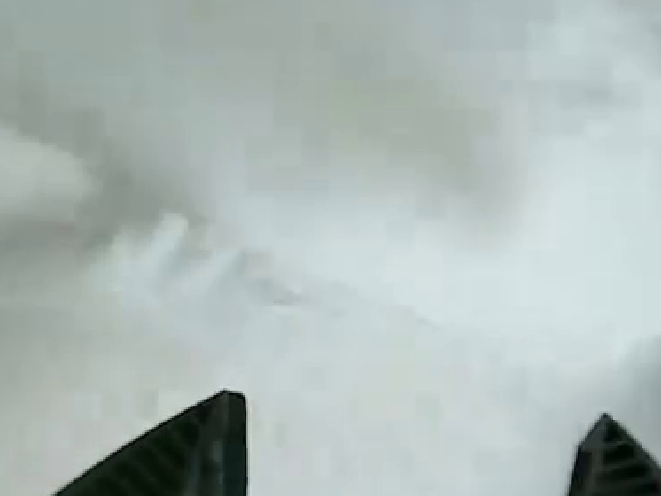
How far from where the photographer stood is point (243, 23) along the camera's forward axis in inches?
6.64

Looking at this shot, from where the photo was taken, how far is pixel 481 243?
0.18 m

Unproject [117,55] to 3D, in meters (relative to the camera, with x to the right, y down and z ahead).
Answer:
(-0.045, -0.040, 0.169)

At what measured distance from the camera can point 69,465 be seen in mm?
196

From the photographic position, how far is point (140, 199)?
0.18m

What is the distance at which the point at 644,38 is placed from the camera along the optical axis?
174mm

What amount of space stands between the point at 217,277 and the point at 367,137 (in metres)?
0.05

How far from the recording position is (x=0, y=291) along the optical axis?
182 millimetres

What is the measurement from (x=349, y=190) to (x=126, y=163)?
1.95 inches

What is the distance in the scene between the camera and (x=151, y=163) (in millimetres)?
176

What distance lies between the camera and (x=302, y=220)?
181mm

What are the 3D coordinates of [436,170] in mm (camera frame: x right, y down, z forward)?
(23, -17, 179)

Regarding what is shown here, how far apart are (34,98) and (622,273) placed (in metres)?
0.14

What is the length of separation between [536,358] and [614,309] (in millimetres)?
21

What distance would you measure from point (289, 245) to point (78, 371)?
0.06m

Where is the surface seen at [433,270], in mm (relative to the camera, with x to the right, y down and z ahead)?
(24, 5, 186)

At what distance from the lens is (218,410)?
12.6 centimetres

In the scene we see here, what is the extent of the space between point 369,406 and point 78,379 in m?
0.07
